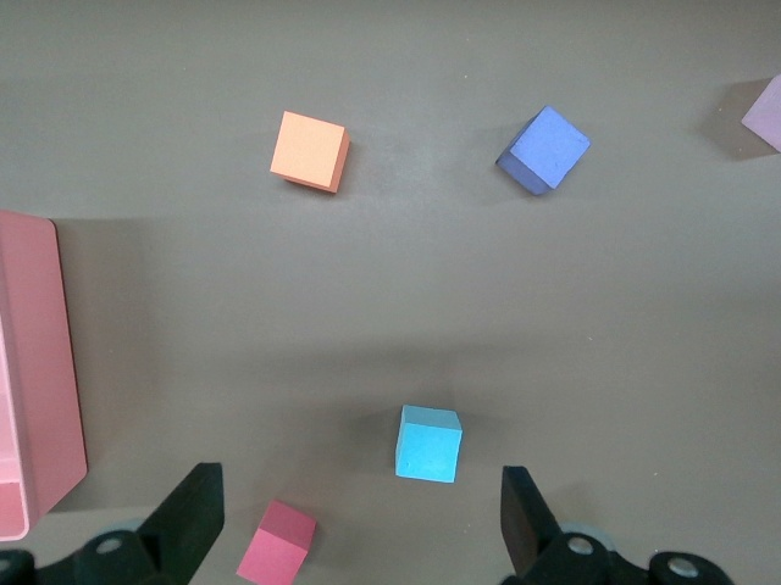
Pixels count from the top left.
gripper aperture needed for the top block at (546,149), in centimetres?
7.5cm
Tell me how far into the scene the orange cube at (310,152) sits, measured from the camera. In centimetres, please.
44.9cm
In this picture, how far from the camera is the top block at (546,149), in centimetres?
45.5cm
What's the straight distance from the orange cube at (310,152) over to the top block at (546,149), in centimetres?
22.6cm
